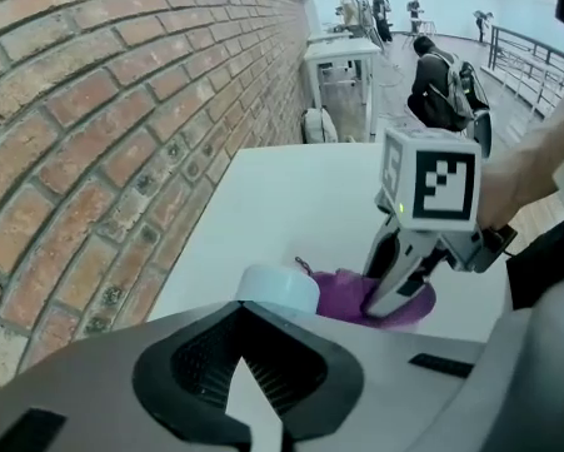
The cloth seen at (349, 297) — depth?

roughly 21.4 centimeters

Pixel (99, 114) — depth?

roughly 16.4 centimeters

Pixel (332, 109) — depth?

roughly 209.8 centimeters

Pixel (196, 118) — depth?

roughly 36.5 centimeters

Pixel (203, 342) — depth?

roughly 6.7 centimeters

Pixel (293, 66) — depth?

roughly 119.7 centimeters

